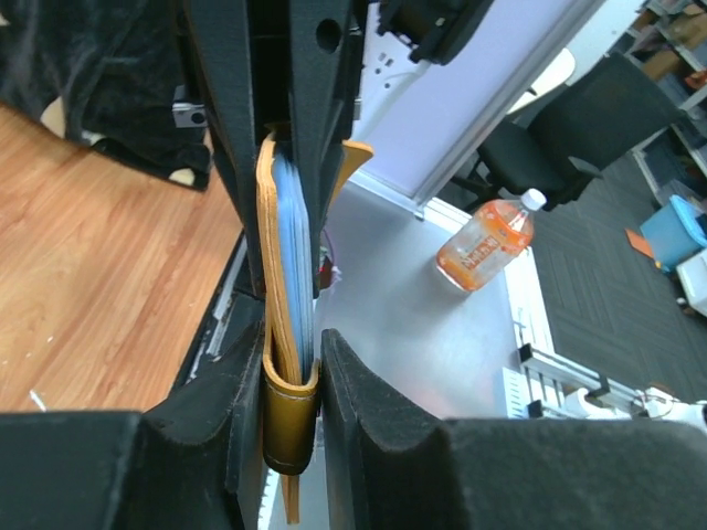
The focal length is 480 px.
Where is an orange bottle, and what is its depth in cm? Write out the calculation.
Pixel: (493, 237)
Endpoints: (451, 280), (539, 192)
Span in the image = √((539 − 451)² + (280 − 192)²) = 124 px
Real span ≈ 20.0 cm
Depth = focal length × real span ÷ span in the image = 480 × 20.0 ÷ 124 = 77.4 cm
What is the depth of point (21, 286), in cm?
52.2
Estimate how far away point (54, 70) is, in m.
0.58
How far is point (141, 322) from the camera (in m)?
0.56
